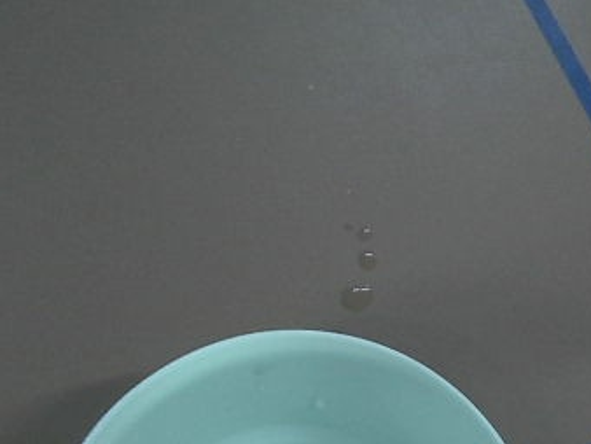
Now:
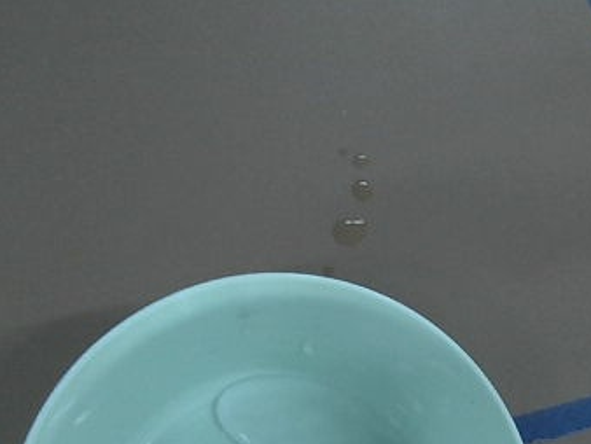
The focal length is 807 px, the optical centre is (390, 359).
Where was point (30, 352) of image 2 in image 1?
[63, 415]
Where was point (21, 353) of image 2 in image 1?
[54, 417]
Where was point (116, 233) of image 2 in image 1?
[141, 305]
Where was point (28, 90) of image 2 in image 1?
[62, 182]
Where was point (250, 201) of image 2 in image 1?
[265, 273]
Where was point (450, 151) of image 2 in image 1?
[448, 222]
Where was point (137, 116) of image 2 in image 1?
[160, 201]
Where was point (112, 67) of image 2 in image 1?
[138, 159]
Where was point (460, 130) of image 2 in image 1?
[457, 203]
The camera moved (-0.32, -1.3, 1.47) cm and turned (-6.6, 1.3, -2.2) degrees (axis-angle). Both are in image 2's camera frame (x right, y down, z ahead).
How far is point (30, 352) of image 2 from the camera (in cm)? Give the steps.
Same point in image 1: (63, 415)
Lens distortion: small
Corrected for the turn = (63, 415) rotated by (6.6, -1.3, 2.2) degrees = (41, 309)
Shift in y = 309 − 352 = -43 px
Pixels from centre = 309 − 359 = -50 px
Depth = (focal length × move down − pixels from centre × move ahead) / shift = (807 × (-1.3) − (-50) × 1.47) / (-43) = (-1049.1 − (-73.5)) / (-43) = -975.6 / (-43) = 22.7 cm
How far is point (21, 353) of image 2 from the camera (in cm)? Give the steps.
Same point in image 1: (54, 417)
Lens distortion: small
Corrected for the turn = (54, 417) rotated by (6.6, -1.3, 2.2) degrees = (32, 311)
Shift in y = 311 − 353 = -42 px
Pixels from centre = 311 − 359 = -48 px
Depth = (focal length × move down − pixels from centre × move ahead) / shift = (807 × (-1.3) − (-48) × 1.47) / (-42) = (-1049.1 − (-70.56)) / (-42) = -978.54 / (-42) = 23.3 cm
